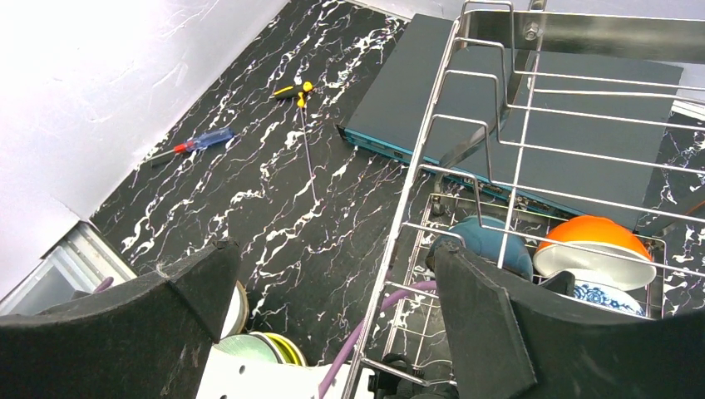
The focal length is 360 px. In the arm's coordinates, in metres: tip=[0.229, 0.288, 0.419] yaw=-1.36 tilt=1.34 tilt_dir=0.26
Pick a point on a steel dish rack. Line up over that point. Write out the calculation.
Steel dish rack: at (582, 33)
Spot straight below the gripper: (410, 340)
Error right in the picture ≈ 0.147 m
Error up in the picture ≈ 0.141 m
Picture right, in the arm's axes = (cos(yaw), sin(yaw)) = (cos(-1.36), sin(-1.36)) = (0.209, -0.978)
Picture up, in the arm's axes = (-sin(yaw), cos(yaw)) = (0.978, 0.209)
Move = error right × picture right + error up × picture up = 0.147 × (0.209, -0.978) + 0.141 × (0.978, 0.209) = (0.169, -0.114) m
New position = tip + move = (0.229, 0.288) + (0.169, -0.114) = (0.398, 0.174) m
Distance to move = √(0.169² + (-0.114)²) = 0.204 m
Lined up already (within 0.02 m)? 0.204 ≥ 0.02, so no
